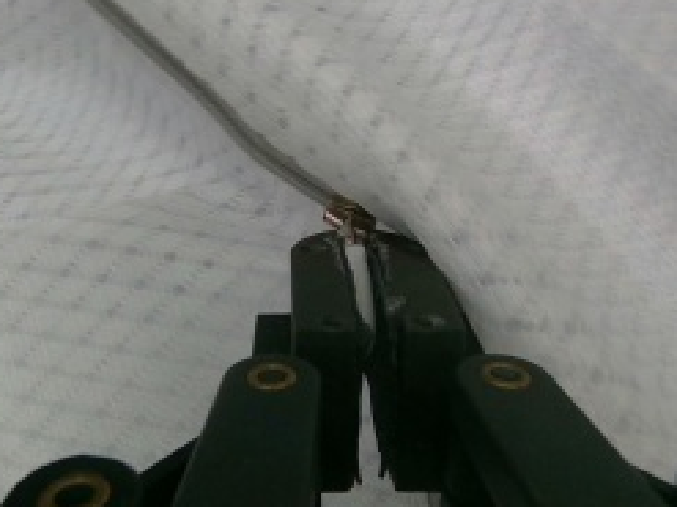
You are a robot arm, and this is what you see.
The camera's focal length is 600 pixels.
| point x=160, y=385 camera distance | 11.4 centimetres |
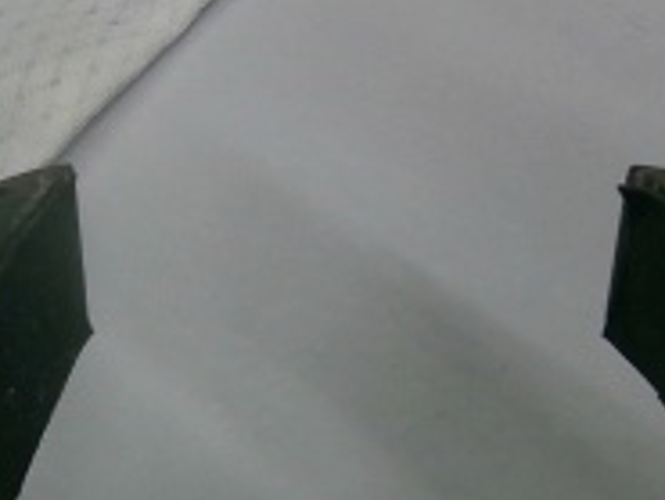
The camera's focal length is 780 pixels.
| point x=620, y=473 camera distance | 12.5 centimetres |
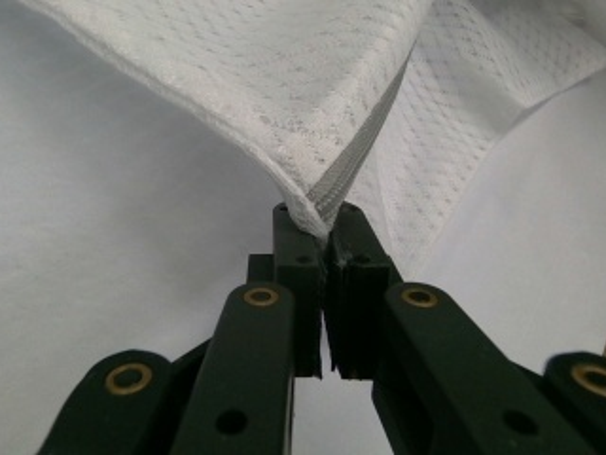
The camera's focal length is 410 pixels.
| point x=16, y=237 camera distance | 10.2 centimetres |
